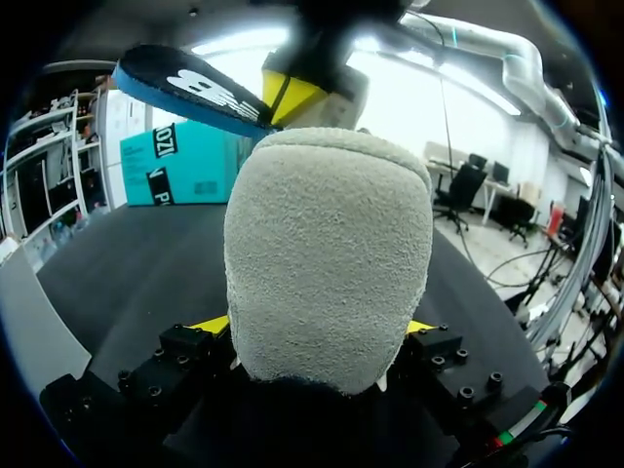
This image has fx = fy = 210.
Input: What distance separates point (149, 241) from the camera?
Output: approx. 0.22 metres
Input: Along the viewing direction, how far away is point (463, 145)?
Output: approx. 2.68 metres
Input: quick check: point (465, 195) or point (424, 159) closer to cam?
Output: point (465, 195)
Input: Of point (272, 206) and point (164, 157), which one is farther from the camera?
Output: point (164, 157)
Input: Find the distance between point (440, 217) and the camera.
Output: approx. 2.53 metres
Input: Please determine how far apart point (149, 241) and point (463, 145) are.
Output: approx. 4.19 metres
